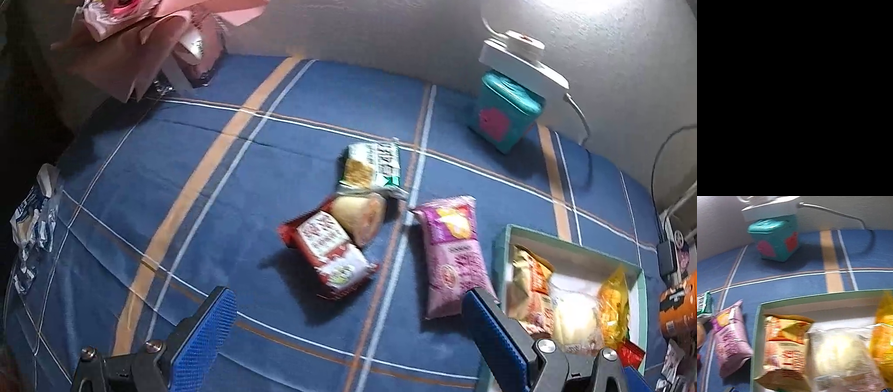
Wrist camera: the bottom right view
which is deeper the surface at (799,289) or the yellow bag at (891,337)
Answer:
the surface at (799,289)
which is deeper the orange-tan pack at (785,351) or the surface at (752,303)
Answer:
the surface at (752,303)
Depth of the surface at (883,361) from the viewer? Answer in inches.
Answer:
5.7 inches
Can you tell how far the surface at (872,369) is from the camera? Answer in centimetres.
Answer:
13.3 centimetres
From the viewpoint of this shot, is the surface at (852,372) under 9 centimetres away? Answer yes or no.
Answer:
no
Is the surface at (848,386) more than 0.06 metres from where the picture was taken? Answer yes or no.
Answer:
yes
